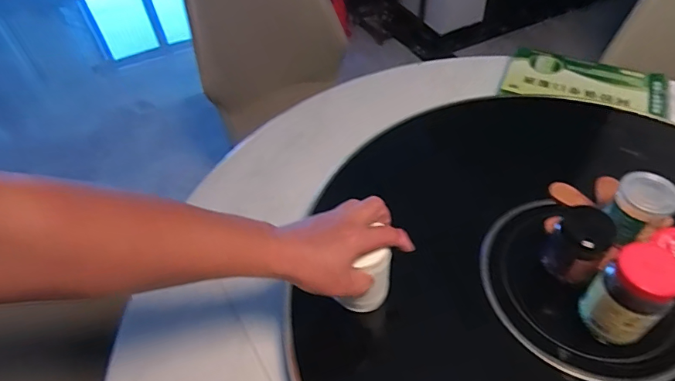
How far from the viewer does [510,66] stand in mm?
1006

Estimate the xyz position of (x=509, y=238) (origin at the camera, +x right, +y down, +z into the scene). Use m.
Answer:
(0.254, 0.070, 0.660)

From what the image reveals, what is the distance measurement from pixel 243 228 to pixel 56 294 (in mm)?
153

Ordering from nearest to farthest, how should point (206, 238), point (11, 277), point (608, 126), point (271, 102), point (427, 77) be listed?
point (11, 277)
point (206, 238)
point (608, 126)
point (427, 77)
point (271, 102)

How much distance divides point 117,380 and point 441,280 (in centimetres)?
48.0

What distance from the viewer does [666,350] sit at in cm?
52.5

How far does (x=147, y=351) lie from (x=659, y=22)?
1.484 metres

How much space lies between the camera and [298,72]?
5.934ft

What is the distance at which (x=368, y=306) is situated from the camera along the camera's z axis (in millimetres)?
575

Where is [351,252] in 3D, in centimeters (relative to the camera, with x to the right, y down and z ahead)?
(1.5, 6.3, 46.7)

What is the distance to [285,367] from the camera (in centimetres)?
66.1

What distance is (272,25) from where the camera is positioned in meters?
1.703

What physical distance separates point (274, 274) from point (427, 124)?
20.14 inches

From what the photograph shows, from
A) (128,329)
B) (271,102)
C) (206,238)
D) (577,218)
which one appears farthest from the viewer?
(271,102)

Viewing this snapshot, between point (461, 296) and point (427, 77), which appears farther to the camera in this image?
point (427, 77)

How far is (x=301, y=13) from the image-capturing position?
1.610 meters

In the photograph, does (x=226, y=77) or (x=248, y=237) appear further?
(x=226, y=77)

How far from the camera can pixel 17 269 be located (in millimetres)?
318

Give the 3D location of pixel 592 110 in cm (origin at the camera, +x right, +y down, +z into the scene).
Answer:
(48.7, -15.3, 85.4)

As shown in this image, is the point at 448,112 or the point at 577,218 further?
the point at 448,112

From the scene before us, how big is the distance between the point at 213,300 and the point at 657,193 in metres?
0.624

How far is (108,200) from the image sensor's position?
1.164 ft

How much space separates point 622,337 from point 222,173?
65.2 cm
